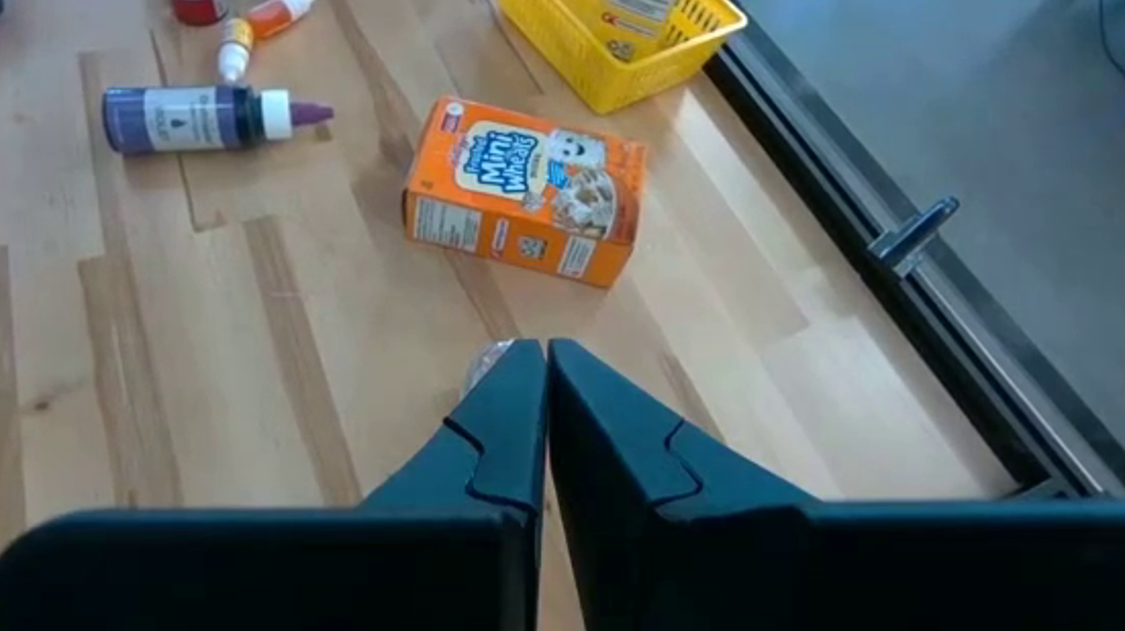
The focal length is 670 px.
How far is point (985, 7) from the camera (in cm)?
218.8
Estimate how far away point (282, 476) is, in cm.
29.4
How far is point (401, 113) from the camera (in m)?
0.420
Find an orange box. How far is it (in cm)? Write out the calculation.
Pixel: (523, 195)
Endpoints: (416, 163), (638, 219)
Apparent size = sqrt((638 - 416)^2 + (219 - 163)^2) = 229 px
Physical size: about 11.9 cm
Depth = focal length * physical size / apparent size = 670 * 11.9 / 229 = 34.8 cm
